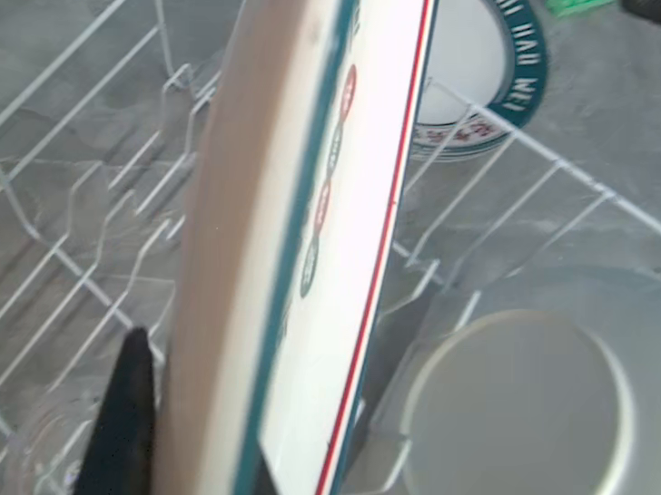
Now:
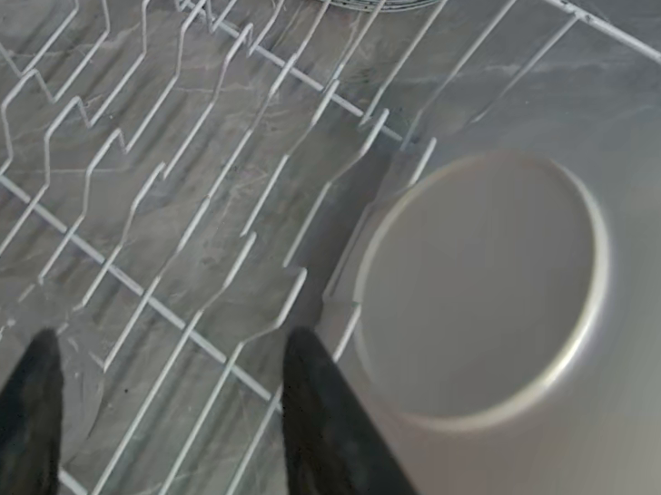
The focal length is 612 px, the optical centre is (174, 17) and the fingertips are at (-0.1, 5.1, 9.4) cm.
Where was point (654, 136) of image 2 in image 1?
out of view
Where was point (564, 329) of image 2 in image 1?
[592, 483]
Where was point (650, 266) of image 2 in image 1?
out of view
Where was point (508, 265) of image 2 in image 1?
[544, 419]
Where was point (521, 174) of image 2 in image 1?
[553, 332]
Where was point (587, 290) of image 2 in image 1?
[613, 451]
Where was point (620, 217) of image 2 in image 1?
[642, 386]
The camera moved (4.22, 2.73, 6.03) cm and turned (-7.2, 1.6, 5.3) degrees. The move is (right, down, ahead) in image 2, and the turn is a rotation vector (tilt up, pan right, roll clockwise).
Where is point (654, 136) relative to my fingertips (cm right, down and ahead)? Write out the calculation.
Same point in image 1: out of view, so can't triangulate
Depth ≈ 22.7 cm
Right of the camera ≈ 17.9 cm
Down from the camera ≈ 4.1 cm
From the fingertips = (right, down, depth) − fingertips = (17.9, 4.1, 22.7) − (-0.1, 5.1, 9.4) = (18.0, -1.0, 13.3) cm
Would the fingertips close on that exact spot? no
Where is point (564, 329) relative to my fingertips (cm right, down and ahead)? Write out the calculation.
Same point in image 1: (592, 483)
Lens distortion: small
With the camera's turn undone = (592, 483) rotated by (7.2, -1.6, -5.3) degrees = (571, 330)
Shift in x = 571 − 564 = 7 px, too small to triangulate
Depth ≈ 18.9 cm
Right of the camera ≈ 12.1 cm
Down from the camera ≈ 9.0 cm
From the fingertips = (right, down, depth) − fingertips = (12.1, 9.0, 18.9) − (-0.1, 5.1, 9.4) = (12.2, 3.9, 9.5) cm
Would the fingertips close on that exact spot? no
